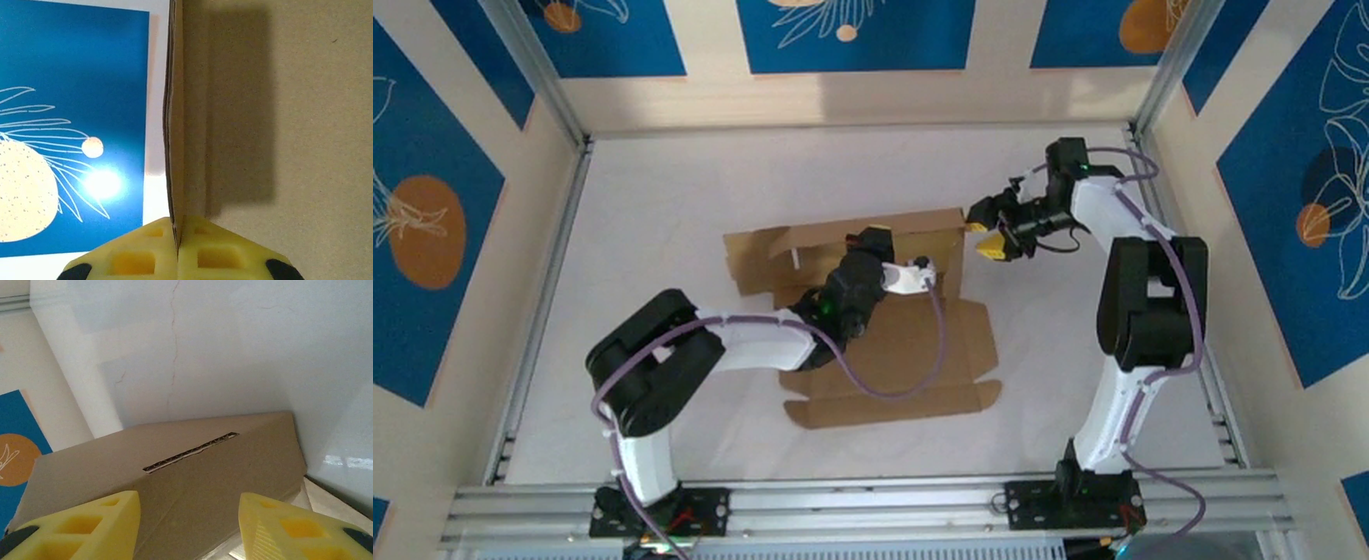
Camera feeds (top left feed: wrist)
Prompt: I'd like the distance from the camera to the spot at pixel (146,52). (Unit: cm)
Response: 45.6 centimetres.

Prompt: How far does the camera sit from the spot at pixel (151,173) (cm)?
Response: Maybe 49.8 centimetres.

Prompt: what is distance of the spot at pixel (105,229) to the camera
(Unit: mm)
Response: That's 498 millimetres.

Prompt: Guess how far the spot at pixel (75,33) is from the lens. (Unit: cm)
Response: The camera is 42.5 centimetres from the spot at pixel (75,33).

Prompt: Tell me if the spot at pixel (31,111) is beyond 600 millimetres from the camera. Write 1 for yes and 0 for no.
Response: 0

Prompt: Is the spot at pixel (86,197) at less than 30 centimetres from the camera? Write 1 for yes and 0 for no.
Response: 0

